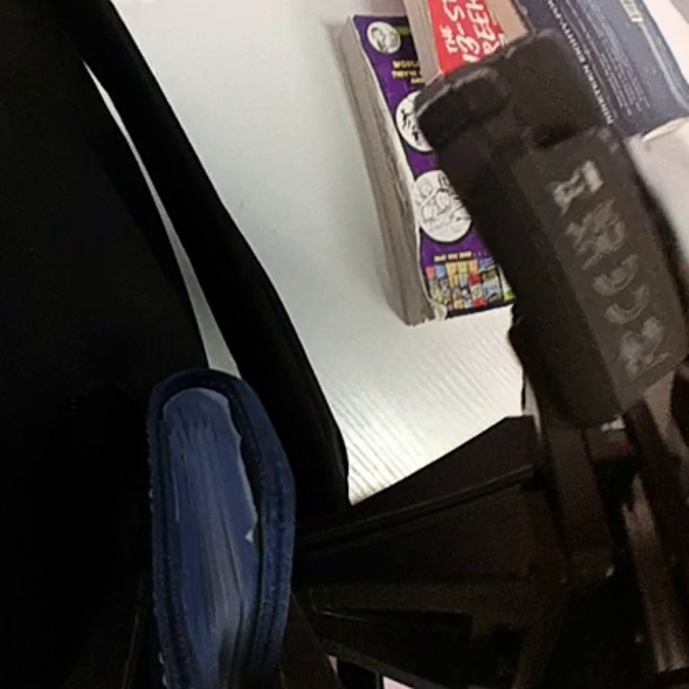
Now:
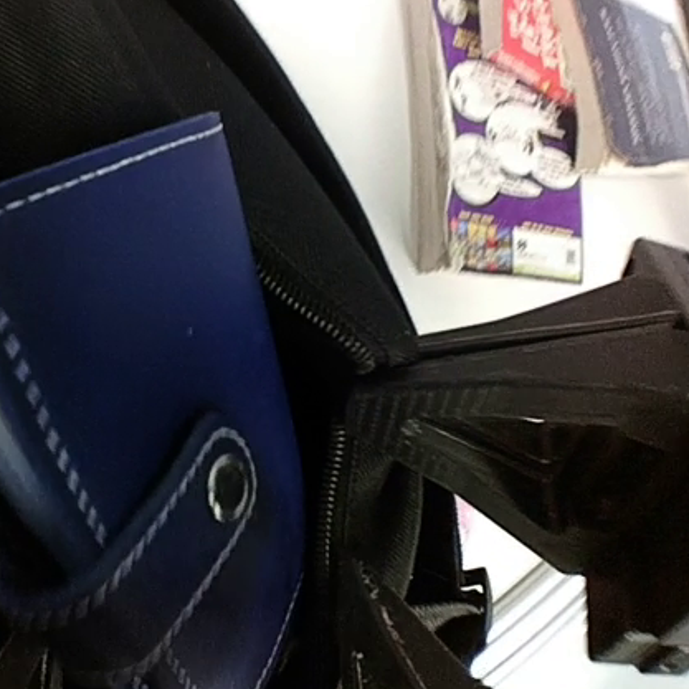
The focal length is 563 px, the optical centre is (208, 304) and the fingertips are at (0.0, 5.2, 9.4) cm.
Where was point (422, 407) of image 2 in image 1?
[323, 600]
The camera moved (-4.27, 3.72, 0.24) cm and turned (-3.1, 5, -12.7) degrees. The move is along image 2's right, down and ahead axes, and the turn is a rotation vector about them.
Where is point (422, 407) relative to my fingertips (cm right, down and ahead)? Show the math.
Same point in image 1: (323, 600)
Lens distortion: large, but it has little effect on this depth
With the camera's turn undone = (323, 600) rotated by (3.1, -5, 12.7) degrees = (209, 572)
Shift in x = 209 - 422 = -213 px
Pixels from centre = 209 - 208 = 1 px
Depth = (focal length * move right - pixels from centre * move ahead) / shift = (563 * (-4.27) - 1 * 0.24) / (-213) = (-2404.01 - 0.24) / (-213) = -2404.25 / (-213) = 11.3 cm
Right of the camera ≈ 4.5 cm
Down from the camera ≈ 2.2 cm
Offset = (right, down, depth) - fingertips = (4.5, 2.2, 11.3) - (0.0, 5.2, 9.4) = (4.5, -3.0, 1.9) cm
Between the fingers? no
